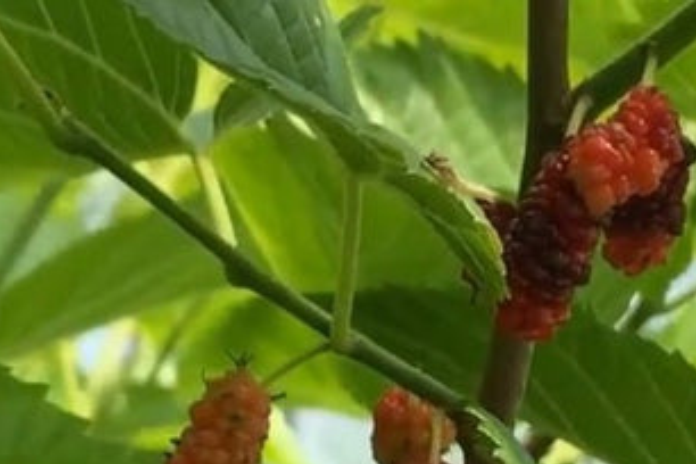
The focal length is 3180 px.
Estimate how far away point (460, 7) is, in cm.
60.1
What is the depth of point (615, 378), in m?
0.506
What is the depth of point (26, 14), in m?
0.480
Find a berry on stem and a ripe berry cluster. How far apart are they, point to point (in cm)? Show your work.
Berry on stem: pixel (544, 253), depth ≈ 42.7 cm
Ripe berry cluster: pixel (592, 205), depth ≈ 41.8 cm
Difference across the image ≈ 0.8 cm
Depth difference = 42.7 − 41.8 = 0.9 cm
Total distance = √(difference across the image² + depth difference²) = √(0.8² + 0.9²) = 1.2 cm
